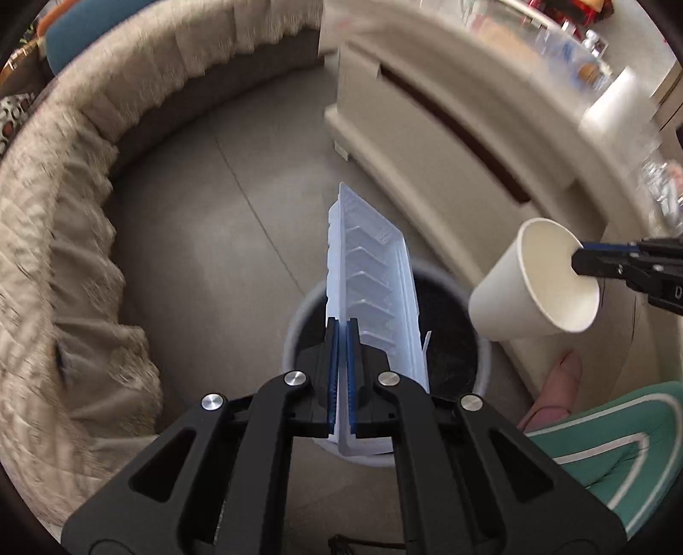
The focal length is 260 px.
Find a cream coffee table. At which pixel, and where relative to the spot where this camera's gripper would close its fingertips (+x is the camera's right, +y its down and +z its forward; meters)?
[448,107], offset (0.149, -0.259, 0.170)

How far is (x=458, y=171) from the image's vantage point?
37.0cm

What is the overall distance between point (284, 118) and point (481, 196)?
1.979ft

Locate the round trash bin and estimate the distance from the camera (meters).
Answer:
(295, 337), 0.264 meters

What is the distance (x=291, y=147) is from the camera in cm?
64.9

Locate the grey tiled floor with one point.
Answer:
[205,222]

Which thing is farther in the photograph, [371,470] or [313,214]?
[313,214]

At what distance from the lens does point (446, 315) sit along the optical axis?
315mm

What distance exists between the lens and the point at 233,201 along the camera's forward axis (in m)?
0.590

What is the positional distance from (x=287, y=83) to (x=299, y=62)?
8.8 centimetres

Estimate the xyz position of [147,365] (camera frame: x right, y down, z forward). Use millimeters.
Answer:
(-261, 132, 260)

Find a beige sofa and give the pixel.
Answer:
[56,222]

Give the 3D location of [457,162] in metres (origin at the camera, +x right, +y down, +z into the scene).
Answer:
(0.177, -0.161, 0.359)

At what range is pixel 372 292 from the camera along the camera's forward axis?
16.8 cm

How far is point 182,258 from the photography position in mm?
538

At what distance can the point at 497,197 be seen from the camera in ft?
1.073

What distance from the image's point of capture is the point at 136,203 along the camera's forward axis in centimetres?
57.6

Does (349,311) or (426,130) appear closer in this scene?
(349,311)

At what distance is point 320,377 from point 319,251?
0.487m

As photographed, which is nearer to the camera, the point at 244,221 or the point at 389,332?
the point at 389,332

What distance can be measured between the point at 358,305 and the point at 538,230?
12.4 centimetres

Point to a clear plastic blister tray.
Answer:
(372, 273)
